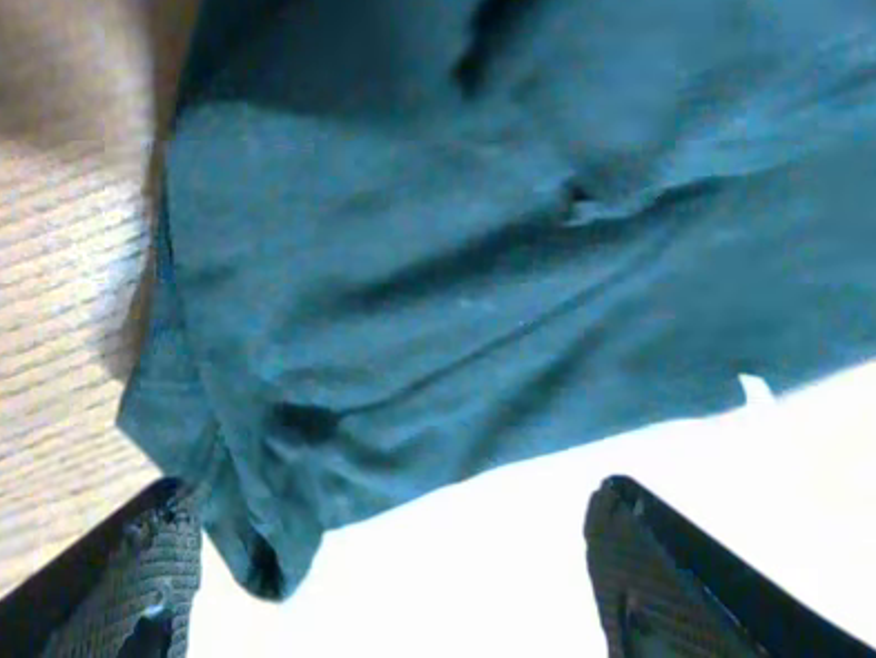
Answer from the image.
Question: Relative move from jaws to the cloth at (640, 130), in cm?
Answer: 4.6 centimeters to the right, then 3.5 centimeters up, then 5.9 centimeters forward

